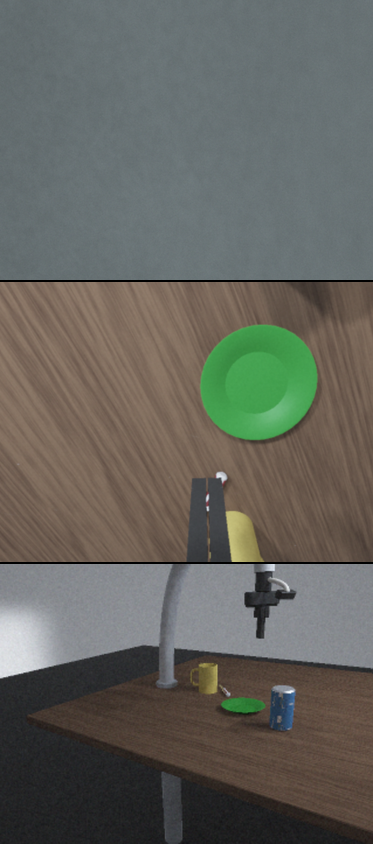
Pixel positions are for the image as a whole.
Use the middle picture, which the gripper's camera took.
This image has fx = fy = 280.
### Work out how far left or right the plate is from the claw.
Right: 7.2cm.

### Relative to the hand, does the mug fall on the left or right?
Right.

### I need the approach-axis distance from the fingertips to the plate.
23.1cm.

